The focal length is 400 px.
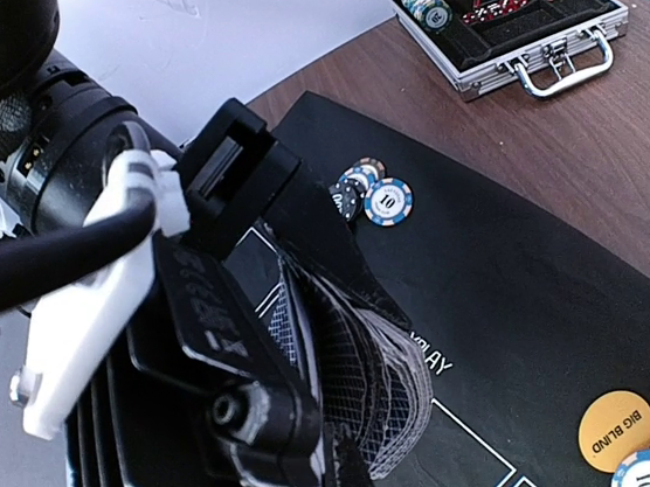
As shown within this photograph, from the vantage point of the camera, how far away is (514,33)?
1.121ft

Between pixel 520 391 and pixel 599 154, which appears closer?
pixel 520 391

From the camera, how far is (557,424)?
0.190m

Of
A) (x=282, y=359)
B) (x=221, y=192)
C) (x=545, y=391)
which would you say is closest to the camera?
(x=282, y=359)

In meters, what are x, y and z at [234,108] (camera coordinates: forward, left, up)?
(0.102, 0.025, 0.037)

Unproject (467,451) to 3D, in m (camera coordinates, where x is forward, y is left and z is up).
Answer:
(0.208, -0.086, -0.126)

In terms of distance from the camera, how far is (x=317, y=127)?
39.4cm

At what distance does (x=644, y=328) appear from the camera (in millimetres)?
185

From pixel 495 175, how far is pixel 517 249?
0.230 ft

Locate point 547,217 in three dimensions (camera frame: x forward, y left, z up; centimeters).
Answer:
(24.8, -15.6, 1.7)

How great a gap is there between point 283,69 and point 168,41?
172 mm

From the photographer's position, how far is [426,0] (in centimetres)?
37.3

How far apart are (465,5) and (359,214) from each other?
0.982 ft

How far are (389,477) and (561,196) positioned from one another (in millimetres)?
228

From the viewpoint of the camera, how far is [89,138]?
98mm

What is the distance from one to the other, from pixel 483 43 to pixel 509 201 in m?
0.181

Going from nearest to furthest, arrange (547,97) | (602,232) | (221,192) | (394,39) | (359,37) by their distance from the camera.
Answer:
(221,192) → (602,232) → (547,97) → (394,39) → (359,37)

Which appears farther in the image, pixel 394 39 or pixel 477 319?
pixel 394 39

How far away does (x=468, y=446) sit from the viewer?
209 millimetres

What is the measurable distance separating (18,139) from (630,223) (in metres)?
0.333

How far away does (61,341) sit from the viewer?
1.77 inches

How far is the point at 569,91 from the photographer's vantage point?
290mm

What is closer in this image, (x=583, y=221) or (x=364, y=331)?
(x=364, y=331)
